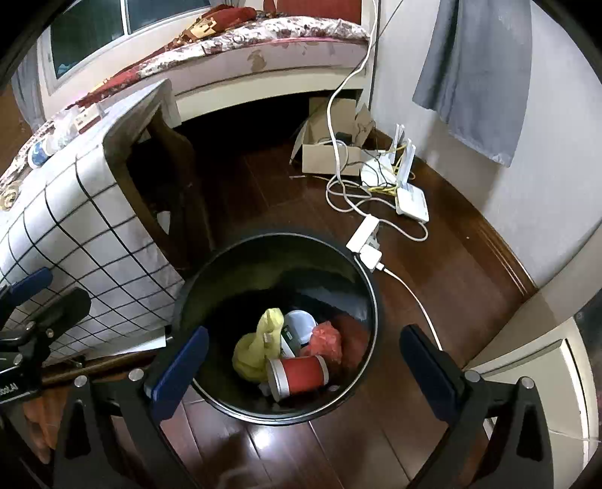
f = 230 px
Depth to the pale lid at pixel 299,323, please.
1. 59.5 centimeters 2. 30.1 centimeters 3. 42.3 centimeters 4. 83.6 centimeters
3.
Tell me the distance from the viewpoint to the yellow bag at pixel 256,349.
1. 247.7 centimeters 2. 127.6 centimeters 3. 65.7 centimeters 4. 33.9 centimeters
4.
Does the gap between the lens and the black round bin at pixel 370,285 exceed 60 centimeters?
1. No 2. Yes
1.
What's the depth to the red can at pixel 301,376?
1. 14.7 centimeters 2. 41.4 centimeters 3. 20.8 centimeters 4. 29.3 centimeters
4.
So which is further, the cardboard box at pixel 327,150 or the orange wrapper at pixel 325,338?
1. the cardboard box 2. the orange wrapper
1.
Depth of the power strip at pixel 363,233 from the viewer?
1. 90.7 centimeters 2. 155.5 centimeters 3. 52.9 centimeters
3.
